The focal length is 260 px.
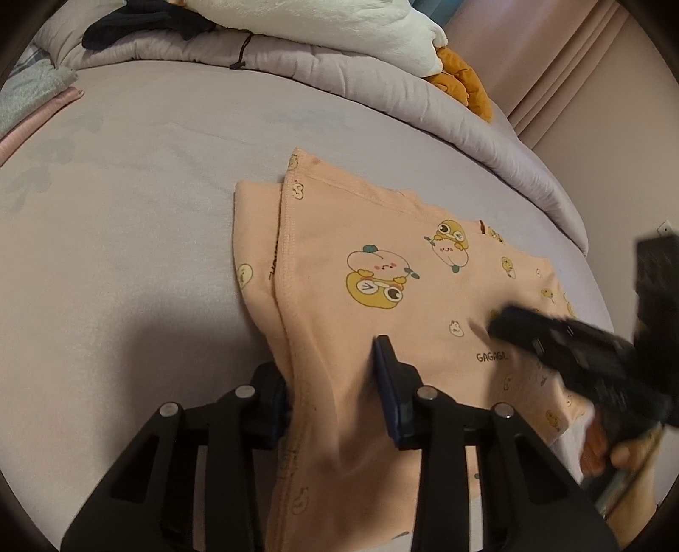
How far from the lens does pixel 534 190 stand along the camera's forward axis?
1.369ft

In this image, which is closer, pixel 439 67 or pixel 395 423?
pixel 395 423

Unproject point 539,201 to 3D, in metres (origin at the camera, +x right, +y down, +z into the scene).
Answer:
(0.445, -0.172, 0.439)

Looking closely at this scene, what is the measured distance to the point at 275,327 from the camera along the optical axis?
104mm

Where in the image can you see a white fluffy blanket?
(318, 26)

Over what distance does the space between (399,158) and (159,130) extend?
23.9 centimetres

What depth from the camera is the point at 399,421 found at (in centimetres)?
7.1

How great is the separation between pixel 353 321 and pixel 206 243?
0.270 ft

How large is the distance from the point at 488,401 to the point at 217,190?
210mm

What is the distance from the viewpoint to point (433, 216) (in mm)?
197

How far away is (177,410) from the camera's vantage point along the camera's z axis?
0.06 metres

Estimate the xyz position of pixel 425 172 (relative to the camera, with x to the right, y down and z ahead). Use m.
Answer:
(0.094, -0.118, 0.263)

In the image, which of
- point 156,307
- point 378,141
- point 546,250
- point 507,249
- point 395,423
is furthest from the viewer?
point 546,250

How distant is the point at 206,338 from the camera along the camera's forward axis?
0.317 ft

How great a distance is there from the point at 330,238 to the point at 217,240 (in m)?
0.06

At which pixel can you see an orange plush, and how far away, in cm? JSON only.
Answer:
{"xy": [463, 81], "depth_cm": 41.0}

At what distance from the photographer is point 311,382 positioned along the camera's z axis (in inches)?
3.58

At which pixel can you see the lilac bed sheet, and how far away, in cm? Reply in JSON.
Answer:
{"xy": [127, 212], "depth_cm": 10.5}

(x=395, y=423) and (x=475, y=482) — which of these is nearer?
(x=395, y=423)

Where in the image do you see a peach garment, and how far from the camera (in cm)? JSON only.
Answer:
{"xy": [382, 263], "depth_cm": 14.8}

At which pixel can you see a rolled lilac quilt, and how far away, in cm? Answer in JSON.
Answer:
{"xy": [340, 85], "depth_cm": 30.4}

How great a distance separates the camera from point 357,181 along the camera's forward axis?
0.18 meters

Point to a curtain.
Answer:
(573, 64)
